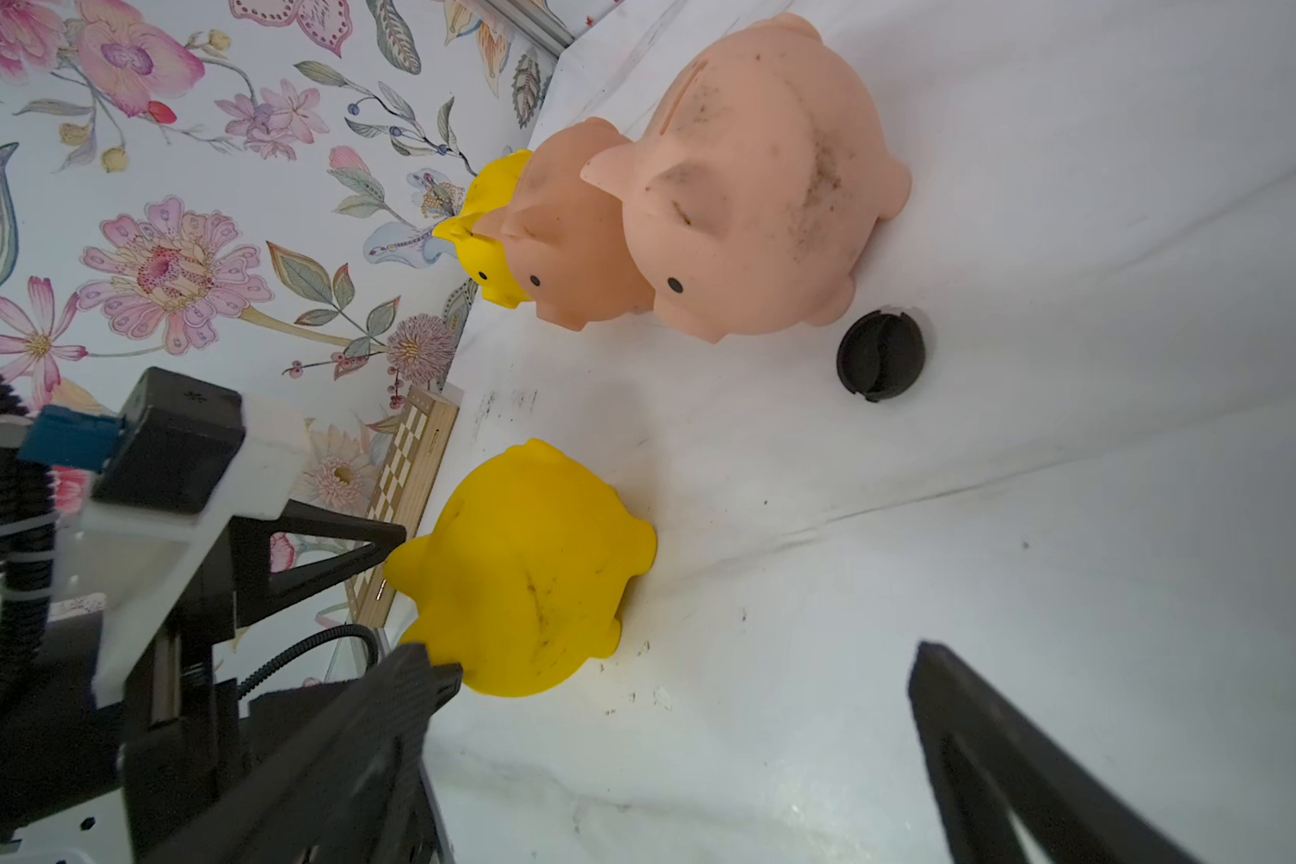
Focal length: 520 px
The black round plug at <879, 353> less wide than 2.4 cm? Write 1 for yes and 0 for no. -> 0
